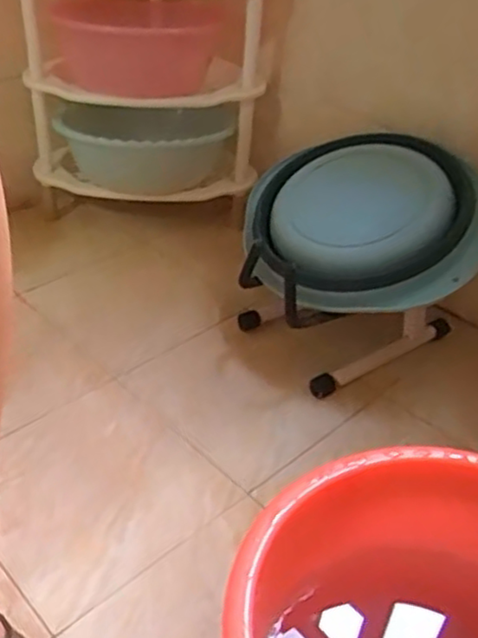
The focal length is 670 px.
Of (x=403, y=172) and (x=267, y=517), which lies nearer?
(x=267, y=517)

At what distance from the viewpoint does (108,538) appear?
0.851 meters

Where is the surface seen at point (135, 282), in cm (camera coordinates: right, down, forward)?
(-20.3, -7.2, 130.0)

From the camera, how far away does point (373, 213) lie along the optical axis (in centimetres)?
106.7

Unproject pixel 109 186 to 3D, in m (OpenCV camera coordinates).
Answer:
(-0.272, -0.276, 1.384)

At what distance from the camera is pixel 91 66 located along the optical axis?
1.451 m

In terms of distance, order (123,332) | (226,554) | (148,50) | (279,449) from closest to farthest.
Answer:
(226,554) < (279,449) < (123,332) < (148,50)

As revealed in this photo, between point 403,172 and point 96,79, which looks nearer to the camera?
point 403,172

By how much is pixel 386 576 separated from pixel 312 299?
1.508 ft

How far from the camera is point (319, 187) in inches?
43.75

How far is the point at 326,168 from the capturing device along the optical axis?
111.7 centimetres

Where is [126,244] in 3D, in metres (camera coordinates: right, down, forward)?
(-0.233, -0.153, 1.371)

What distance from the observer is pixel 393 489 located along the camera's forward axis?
583mm

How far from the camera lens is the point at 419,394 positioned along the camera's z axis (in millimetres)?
1065

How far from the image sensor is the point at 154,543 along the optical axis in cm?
83.6

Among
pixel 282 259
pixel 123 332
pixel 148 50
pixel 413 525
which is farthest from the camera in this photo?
pixel 148 50

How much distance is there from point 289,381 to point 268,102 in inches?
24.05

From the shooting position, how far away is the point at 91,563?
0.831m

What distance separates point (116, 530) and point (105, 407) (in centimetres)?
21.5

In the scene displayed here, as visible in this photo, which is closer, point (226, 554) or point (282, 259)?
point (226, 554)

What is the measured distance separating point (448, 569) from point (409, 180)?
2.094 feet

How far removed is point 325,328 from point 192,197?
1.471 feet

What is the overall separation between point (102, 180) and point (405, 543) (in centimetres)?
100.8
